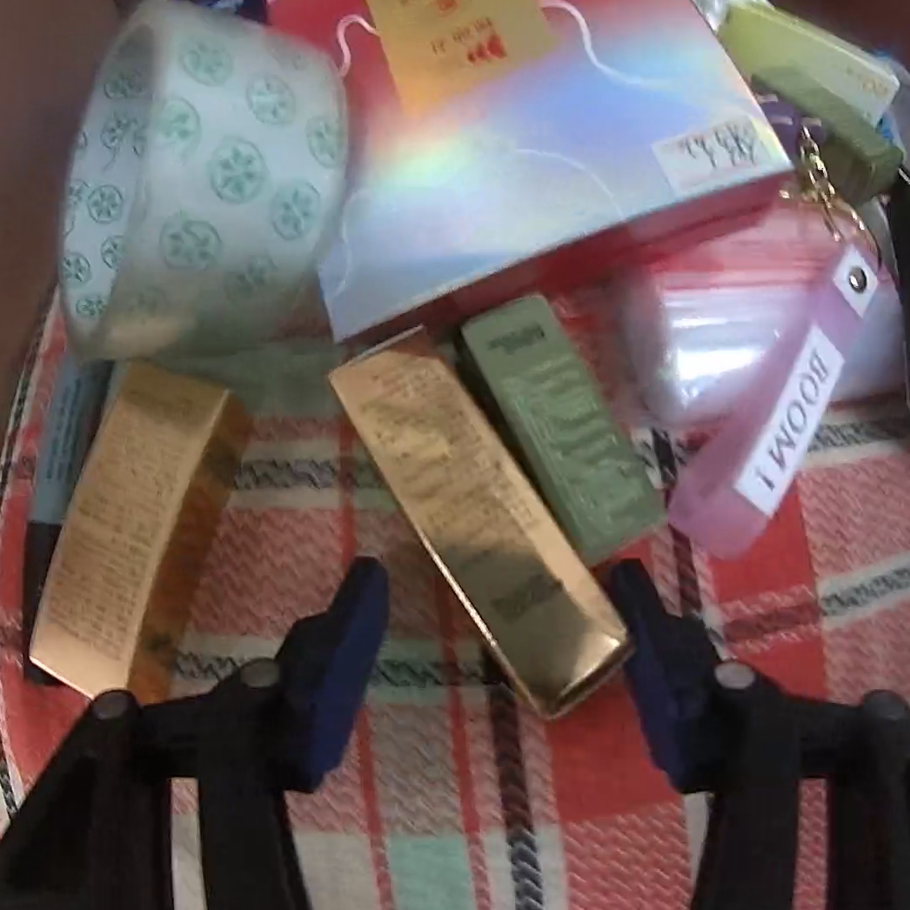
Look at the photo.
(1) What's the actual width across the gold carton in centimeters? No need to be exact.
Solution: 2 cm
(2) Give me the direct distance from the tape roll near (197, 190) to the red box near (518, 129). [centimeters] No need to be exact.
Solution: 6 cm
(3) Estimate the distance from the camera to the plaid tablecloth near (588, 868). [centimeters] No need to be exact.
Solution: 9 cm
